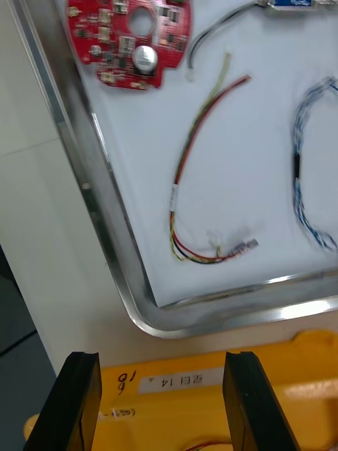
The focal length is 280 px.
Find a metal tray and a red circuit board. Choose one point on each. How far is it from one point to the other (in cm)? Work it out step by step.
Metal tray: at (41, 30), depth ≈ 19.4 cm
Red circuit board: at (105, 35), depth ≈ 20.0 cm
Difference across the image ≈ 4.4 cm
Depth difference = 20.0 − 19.4 = 0.6 cm
Total distance = √(difference across the image² + depth difference²) = √(4.4² + 0.6²) = 4.4 cm
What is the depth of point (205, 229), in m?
0.244
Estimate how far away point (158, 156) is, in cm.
23.2
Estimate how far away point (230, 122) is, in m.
0.218
